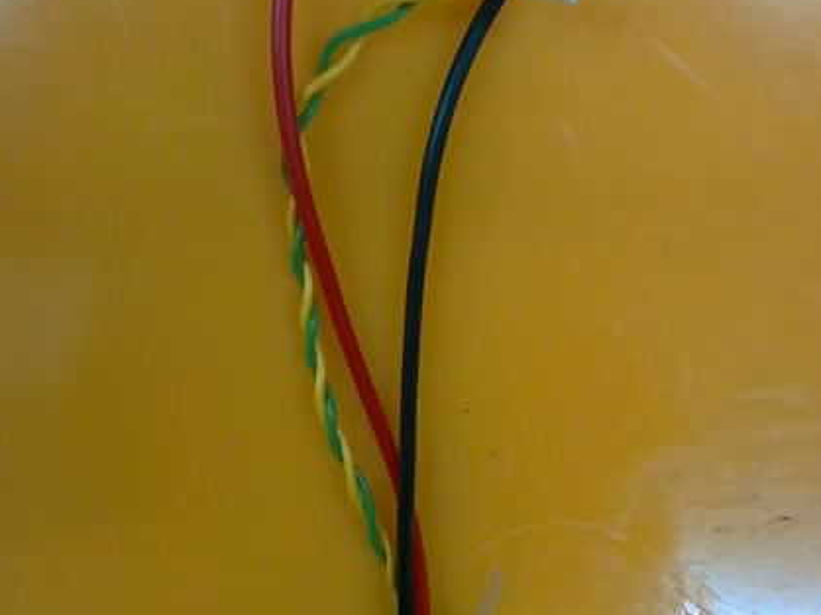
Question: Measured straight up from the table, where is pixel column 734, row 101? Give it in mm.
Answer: about 0 millimeters

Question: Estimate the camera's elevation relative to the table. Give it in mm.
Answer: about 85 millimeters

